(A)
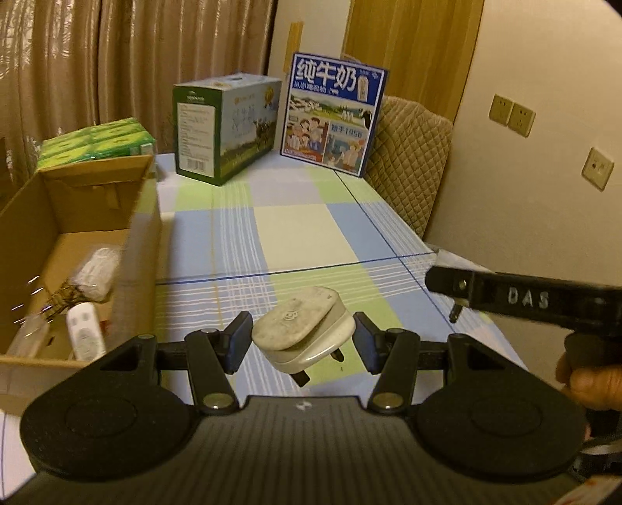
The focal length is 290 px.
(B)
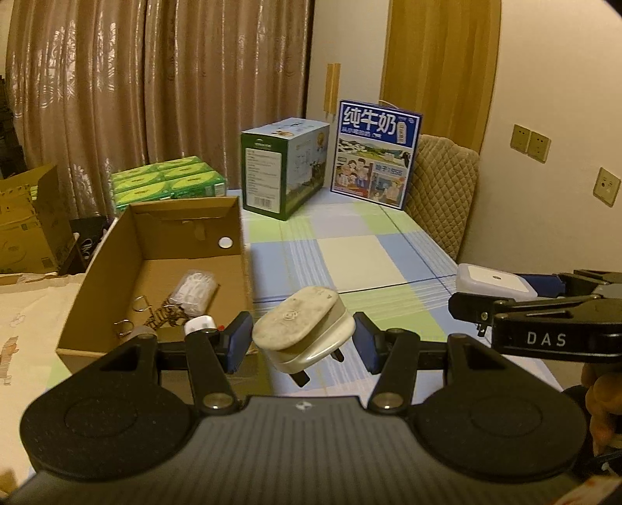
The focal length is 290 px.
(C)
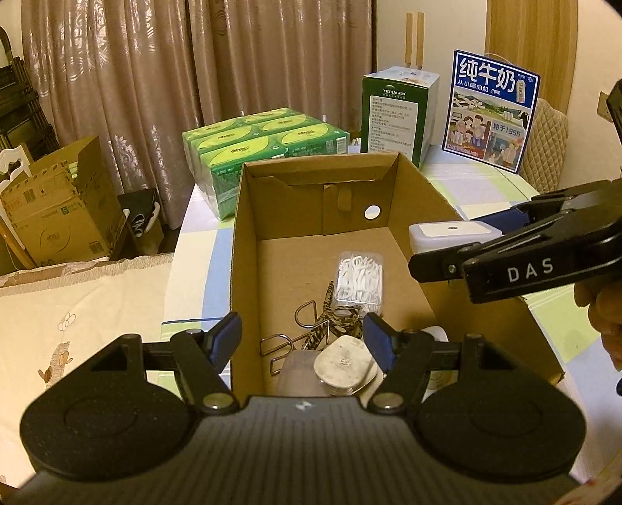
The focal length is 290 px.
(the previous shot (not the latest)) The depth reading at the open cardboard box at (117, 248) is 0.392 m.
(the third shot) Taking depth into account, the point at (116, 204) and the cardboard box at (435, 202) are 1.139 m apart.
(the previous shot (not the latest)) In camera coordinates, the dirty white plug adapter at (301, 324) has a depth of 0.130 m.
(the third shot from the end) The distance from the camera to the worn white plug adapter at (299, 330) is 0.127 m.
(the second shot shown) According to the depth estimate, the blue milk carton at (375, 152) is 0.739 m from the camera.
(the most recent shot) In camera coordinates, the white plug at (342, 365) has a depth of 0.225 m.
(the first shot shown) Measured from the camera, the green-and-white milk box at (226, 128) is 0.506 m away.
